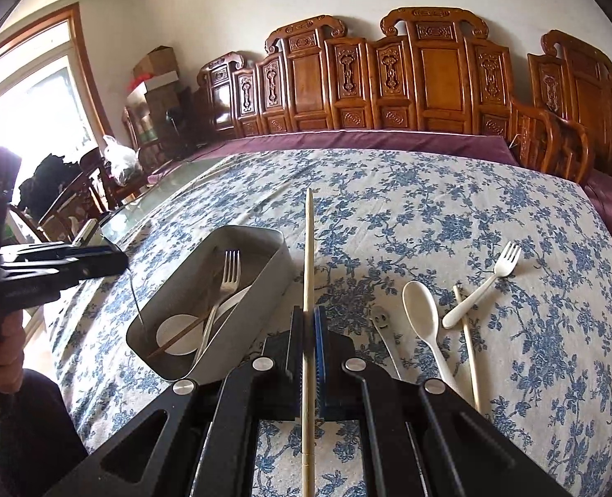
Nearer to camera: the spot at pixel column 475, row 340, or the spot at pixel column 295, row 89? spot at pixel column 475, row 340
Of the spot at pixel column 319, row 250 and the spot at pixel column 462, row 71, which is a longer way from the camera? spot at pixel column 462, row 71
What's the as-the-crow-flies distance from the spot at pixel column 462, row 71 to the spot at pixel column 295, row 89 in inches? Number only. 35.6
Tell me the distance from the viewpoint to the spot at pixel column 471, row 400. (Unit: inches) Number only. 6.0
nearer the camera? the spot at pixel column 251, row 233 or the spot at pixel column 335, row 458 spot at pixel column 335, row 458
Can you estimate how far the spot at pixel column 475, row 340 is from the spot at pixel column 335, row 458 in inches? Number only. 6.5
